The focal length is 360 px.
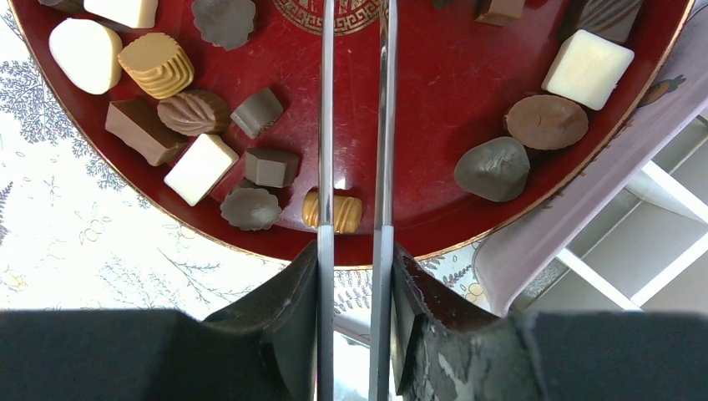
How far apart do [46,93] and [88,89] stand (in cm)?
5.0

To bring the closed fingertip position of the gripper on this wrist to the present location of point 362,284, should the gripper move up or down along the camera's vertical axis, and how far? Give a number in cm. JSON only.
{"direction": "down", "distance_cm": 3.0}

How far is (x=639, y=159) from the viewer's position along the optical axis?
132mm

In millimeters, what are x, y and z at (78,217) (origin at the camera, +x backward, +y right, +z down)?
(-226, -176, 8)

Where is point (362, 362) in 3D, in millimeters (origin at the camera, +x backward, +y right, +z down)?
(-231, 3, 102)

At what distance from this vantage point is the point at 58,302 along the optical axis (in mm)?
246

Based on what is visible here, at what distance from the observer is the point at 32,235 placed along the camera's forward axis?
0.762 ft

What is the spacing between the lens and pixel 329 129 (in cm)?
12.1

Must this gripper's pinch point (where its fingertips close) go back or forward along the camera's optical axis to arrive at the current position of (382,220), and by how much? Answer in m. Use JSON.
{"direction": "back", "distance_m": 0.033}

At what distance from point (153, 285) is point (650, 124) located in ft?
0.91

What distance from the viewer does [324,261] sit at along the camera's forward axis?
11.7 cm

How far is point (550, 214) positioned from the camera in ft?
0.53

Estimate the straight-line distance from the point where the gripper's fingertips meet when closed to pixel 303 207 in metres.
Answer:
0.05

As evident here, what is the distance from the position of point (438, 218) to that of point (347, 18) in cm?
11.1

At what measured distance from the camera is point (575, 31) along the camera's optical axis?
156mm

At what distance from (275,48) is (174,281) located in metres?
0.16

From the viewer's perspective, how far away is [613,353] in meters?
0.03

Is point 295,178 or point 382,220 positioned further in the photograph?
point 295,178

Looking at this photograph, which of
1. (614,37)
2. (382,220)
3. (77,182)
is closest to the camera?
(382,220)

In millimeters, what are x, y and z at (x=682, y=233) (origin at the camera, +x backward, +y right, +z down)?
(-149, 136, 12)

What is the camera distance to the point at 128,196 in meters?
0.22

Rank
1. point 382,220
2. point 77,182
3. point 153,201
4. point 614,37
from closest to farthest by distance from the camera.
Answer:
point 382,220, point 614,37, point 153,201, point 77,182

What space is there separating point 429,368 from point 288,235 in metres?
0.15

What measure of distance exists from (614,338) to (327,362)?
0.305ft

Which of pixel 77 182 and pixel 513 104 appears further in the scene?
pixel 77 182

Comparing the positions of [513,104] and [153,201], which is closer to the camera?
[513,104]

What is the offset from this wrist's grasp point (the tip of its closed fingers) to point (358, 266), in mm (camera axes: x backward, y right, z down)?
(-37, 1, 14)
